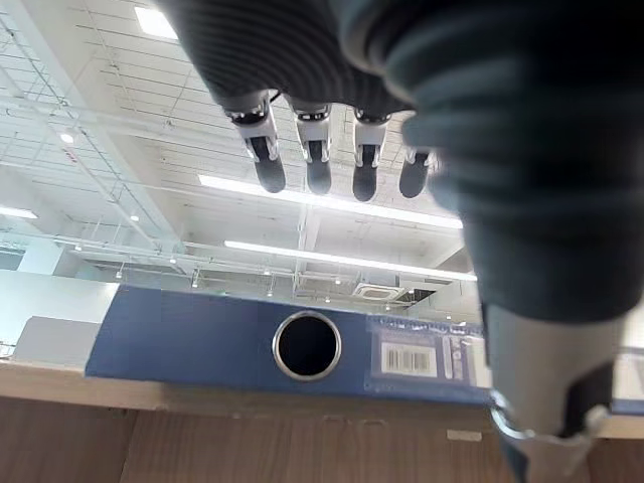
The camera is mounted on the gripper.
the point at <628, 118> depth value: 4 cm.
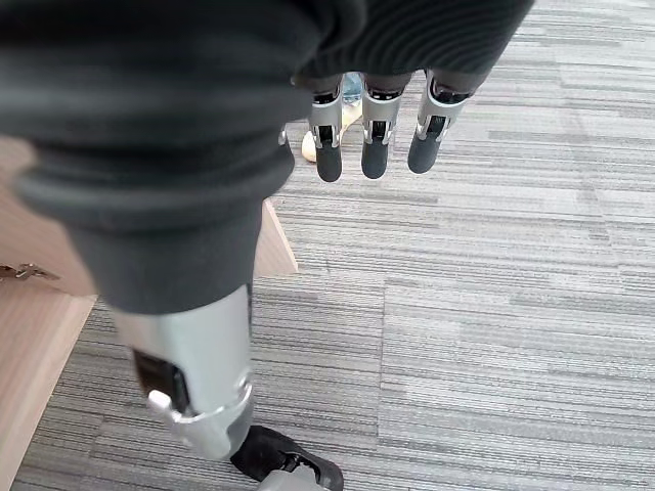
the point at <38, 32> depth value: 4 cm.
